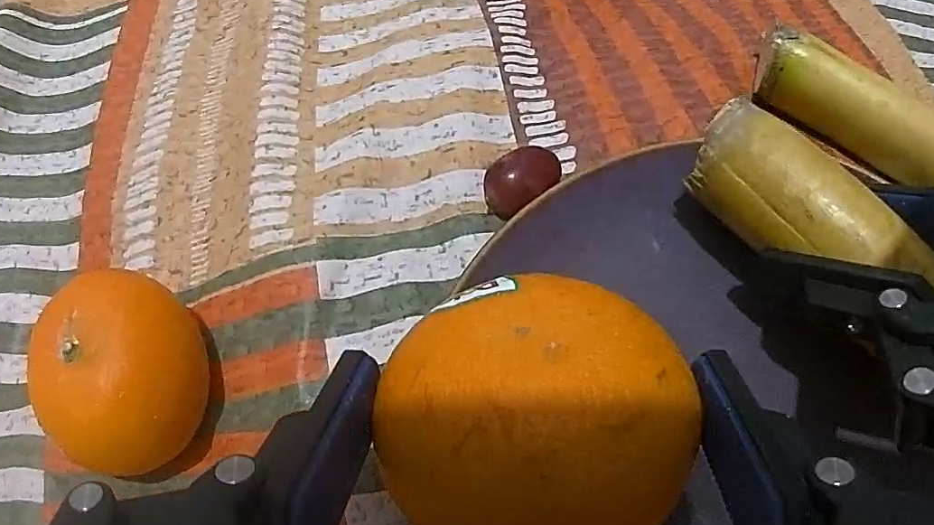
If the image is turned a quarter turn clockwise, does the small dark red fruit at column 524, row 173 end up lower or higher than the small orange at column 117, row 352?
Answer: Lower.
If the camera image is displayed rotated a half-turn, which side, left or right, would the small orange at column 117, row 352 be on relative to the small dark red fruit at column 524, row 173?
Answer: Right.
